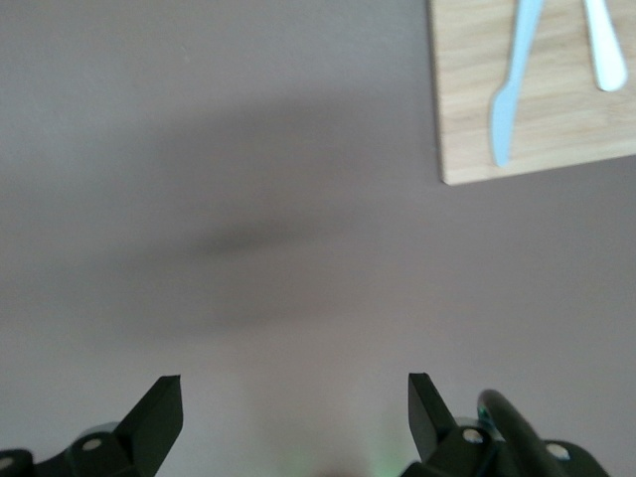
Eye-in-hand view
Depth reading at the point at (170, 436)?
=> Roughly 13.9 cm.
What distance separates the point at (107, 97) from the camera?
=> 39.2 cm, roughly.
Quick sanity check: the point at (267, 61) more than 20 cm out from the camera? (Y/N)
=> Y
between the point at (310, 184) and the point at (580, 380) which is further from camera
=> The point at (580, 380) is the more distant one.
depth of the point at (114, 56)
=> Somewhere near 37.6 cm.
